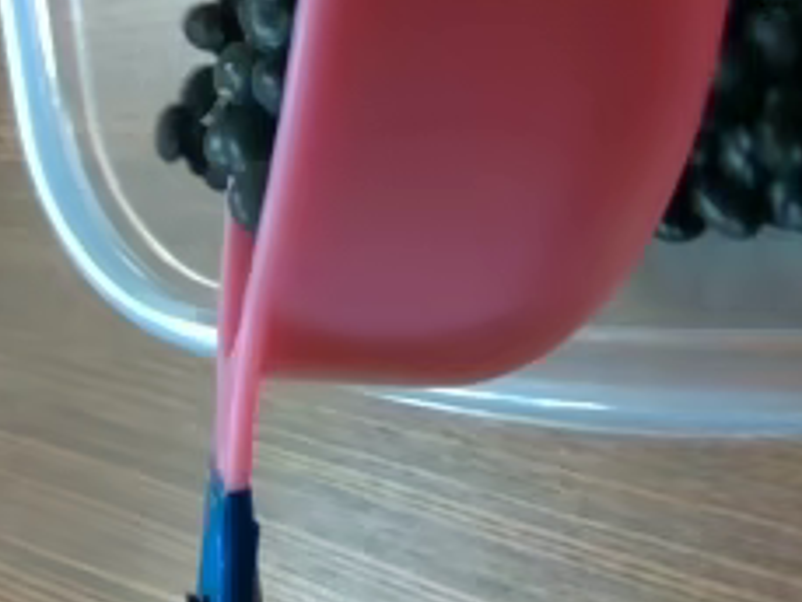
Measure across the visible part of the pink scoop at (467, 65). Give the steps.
Actual size ≈ 2.9 cm
Edge pixels: (296, 39), (701, 102)
Apparent size = √((701 − 296)² + (102 − 39)²) = 410 px
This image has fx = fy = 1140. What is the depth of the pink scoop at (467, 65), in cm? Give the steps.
Depth = focal length × actual size ÷ apparent size = 1140 × 2.9 ÷ 410 = 8.1 cm
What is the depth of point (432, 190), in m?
0.078
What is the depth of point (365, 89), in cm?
7.5
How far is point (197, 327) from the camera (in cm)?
17.6
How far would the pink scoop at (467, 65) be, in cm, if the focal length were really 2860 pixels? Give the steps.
Depth = focal length × actual size ÷ apparent size = 2860 × 2.9 ÷ 410 = 20.2 cm
